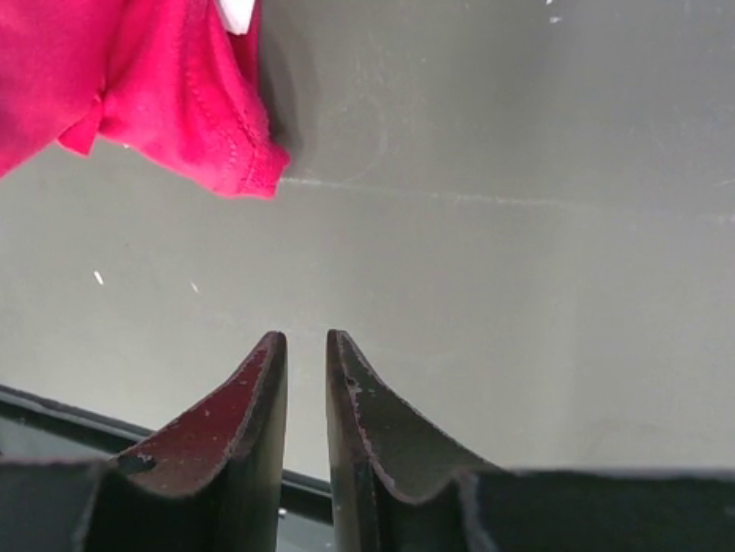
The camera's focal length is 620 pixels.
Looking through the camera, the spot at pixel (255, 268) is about 26.1 cm away.
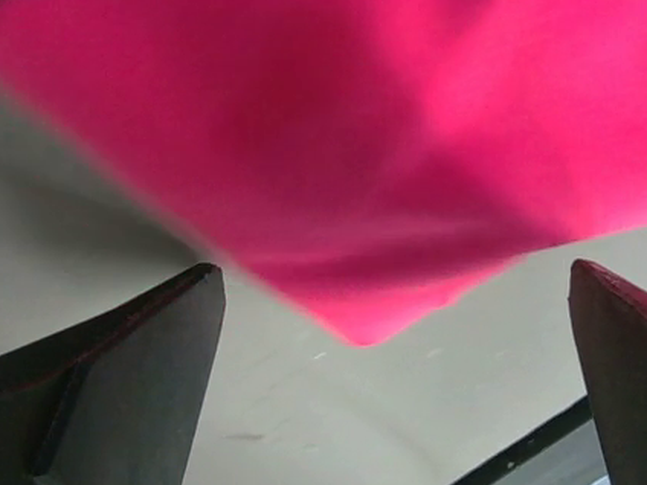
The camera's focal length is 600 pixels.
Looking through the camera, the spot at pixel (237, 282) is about 16.7 cm away.
